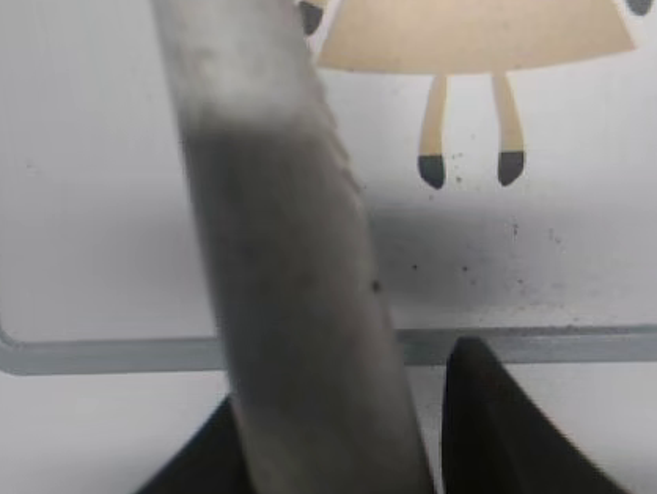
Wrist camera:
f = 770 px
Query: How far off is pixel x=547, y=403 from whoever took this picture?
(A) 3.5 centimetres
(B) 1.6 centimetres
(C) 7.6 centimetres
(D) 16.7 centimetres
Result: D
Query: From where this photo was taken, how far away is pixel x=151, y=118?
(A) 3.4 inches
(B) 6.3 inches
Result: B
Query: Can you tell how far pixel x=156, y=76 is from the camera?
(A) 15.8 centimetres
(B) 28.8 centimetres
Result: A
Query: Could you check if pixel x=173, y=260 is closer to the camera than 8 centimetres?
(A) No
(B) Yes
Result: A
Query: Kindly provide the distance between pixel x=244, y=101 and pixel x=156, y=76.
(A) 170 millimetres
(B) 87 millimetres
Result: B
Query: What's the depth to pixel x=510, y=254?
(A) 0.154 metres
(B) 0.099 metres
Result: A
